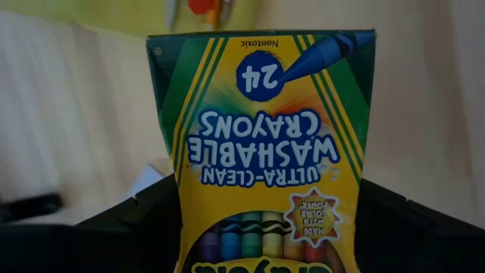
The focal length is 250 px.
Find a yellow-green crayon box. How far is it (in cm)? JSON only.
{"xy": [263, 92], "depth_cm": 8.5}
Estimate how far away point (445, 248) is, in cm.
5.3
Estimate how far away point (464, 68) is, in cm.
13.9
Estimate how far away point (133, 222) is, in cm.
6.0
